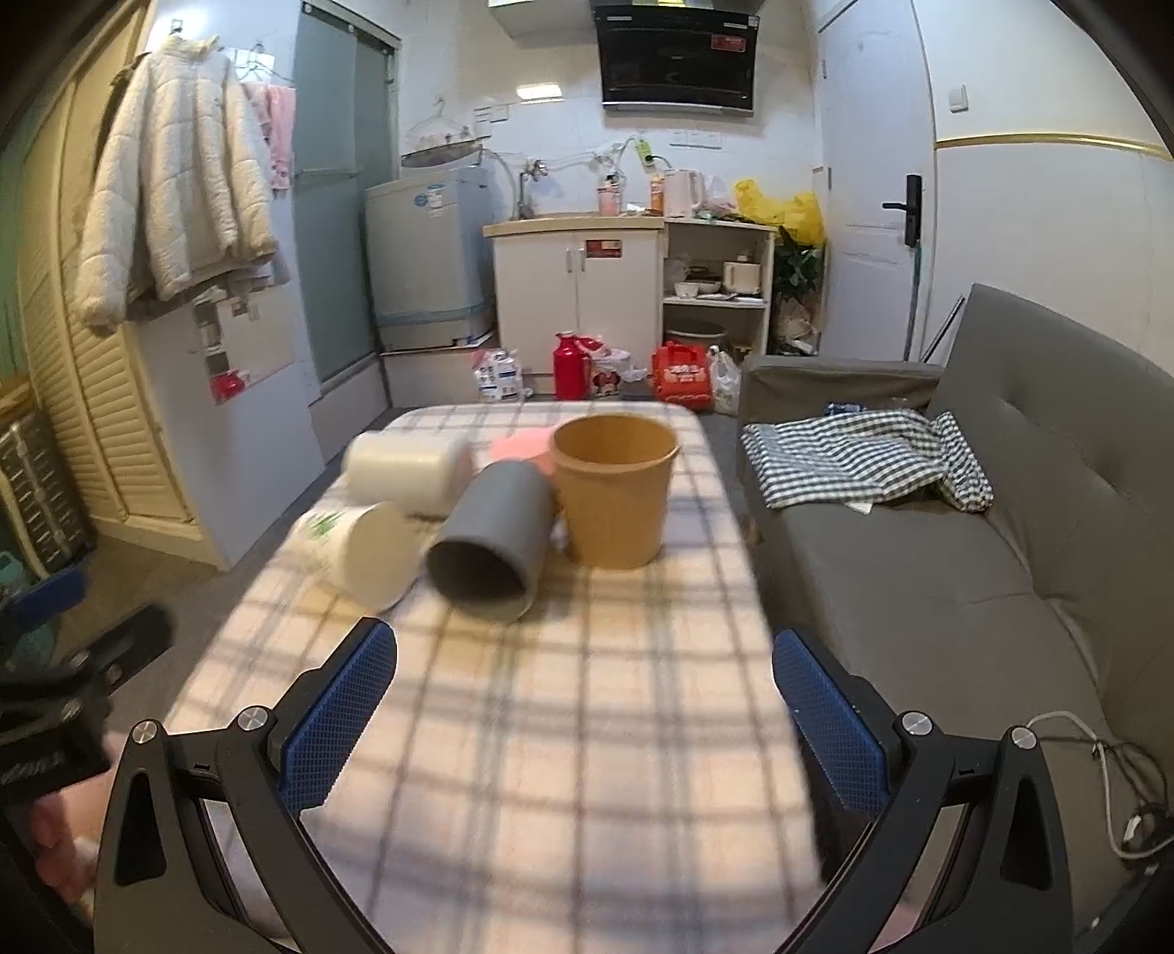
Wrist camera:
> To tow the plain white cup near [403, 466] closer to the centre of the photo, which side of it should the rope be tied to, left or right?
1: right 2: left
1
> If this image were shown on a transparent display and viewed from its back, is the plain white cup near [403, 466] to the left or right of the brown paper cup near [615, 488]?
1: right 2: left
1
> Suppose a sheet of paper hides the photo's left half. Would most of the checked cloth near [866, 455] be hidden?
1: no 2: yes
1
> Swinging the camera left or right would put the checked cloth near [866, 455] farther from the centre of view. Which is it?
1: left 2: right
1
